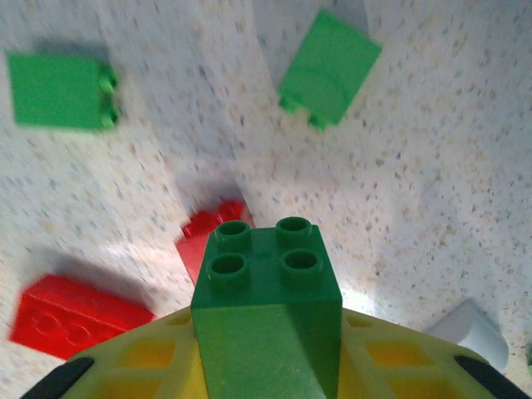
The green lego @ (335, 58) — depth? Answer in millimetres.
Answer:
The depth is 138 millimetres.
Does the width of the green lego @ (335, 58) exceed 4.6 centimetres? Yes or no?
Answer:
No
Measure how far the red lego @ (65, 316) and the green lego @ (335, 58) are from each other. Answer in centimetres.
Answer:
About 18.0 centimetres.
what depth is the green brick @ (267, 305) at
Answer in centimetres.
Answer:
It's roughly 6.6 centimetres from the lens.
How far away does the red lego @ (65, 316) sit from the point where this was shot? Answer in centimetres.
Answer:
Maybe 16.4 centimetres.
